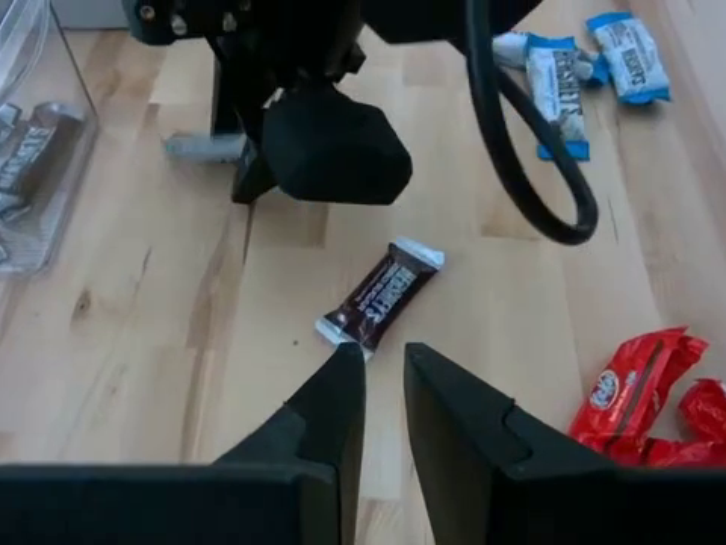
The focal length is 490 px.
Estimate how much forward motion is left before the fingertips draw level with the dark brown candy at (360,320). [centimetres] 12.5
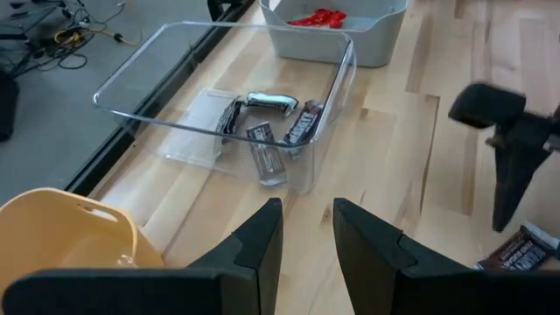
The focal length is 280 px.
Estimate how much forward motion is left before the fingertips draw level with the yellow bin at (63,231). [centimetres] 14.1
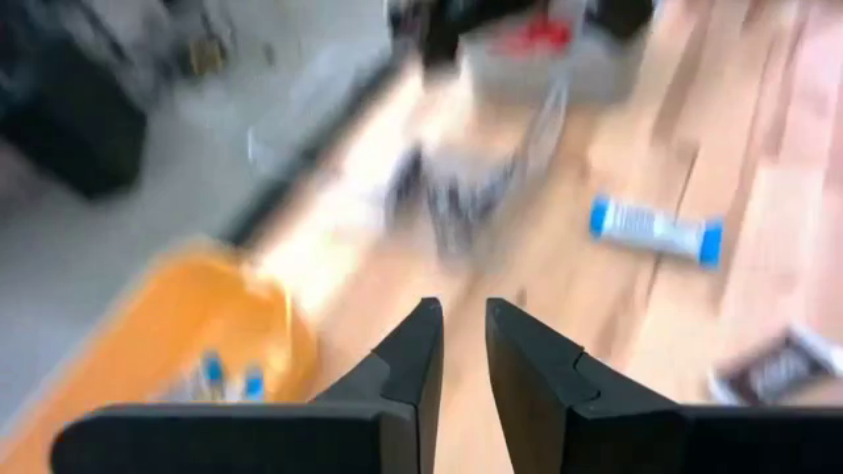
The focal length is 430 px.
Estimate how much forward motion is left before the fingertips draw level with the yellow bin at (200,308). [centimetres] 22.7
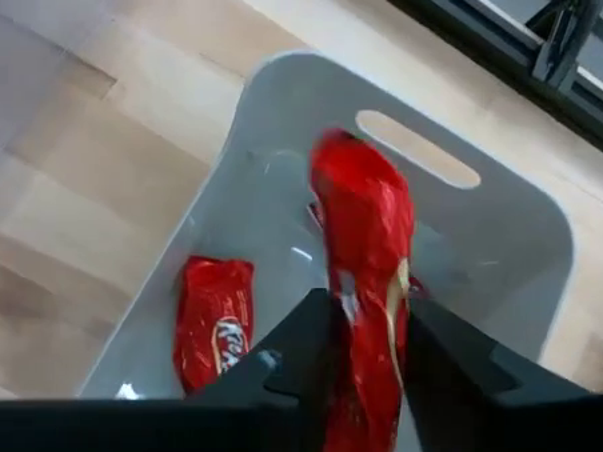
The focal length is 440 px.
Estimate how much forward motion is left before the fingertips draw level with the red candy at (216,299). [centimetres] 6.9
